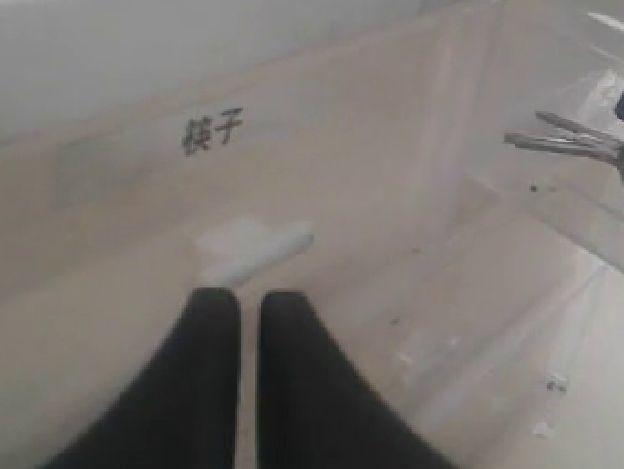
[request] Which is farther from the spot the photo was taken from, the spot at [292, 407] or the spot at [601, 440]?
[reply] The spot at [601, 440].
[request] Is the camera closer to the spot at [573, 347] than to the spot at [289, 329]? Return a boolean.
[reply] False
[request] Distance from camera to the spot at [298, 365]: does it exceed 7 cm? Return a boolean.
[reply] True
